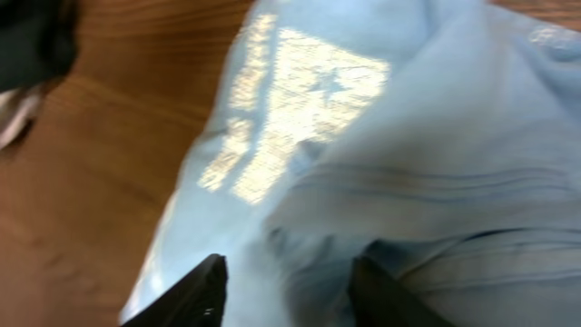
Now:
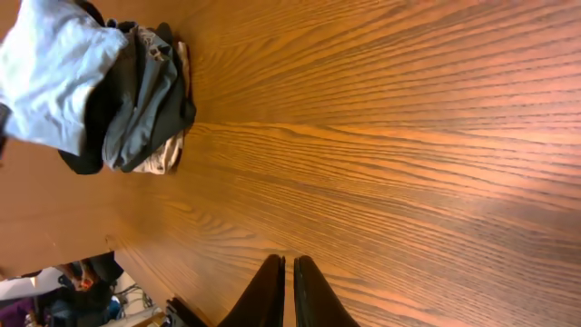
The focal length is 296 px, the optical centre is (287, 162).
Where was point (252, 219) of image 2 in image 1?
hidden
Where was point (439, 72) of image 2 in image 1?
out of view
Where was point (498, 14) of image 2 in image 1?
out of view
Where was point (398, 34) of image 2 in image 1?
out of view
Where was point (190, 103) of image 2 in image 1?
[66, 34]
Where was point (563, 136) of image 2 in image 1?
out of view
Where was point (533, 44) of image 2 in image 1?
out of view
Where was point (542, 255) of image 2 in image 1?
out of view
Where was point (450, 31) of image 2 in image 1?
out of view
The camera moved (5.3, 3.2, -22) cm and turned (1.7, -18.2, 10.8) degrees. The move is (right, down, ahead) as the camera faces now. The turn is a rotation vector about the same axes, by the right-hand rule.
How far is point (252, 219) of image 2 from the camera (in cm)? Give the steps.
Same point in image 1: hidden, so can't triangulate
Depth by eye ≈ 44.1 cm
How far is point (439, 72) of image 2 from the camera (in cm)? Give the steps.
Same point in image 1: out of view, so can't triangulate
Depth by eye ≈ 26.2 cm
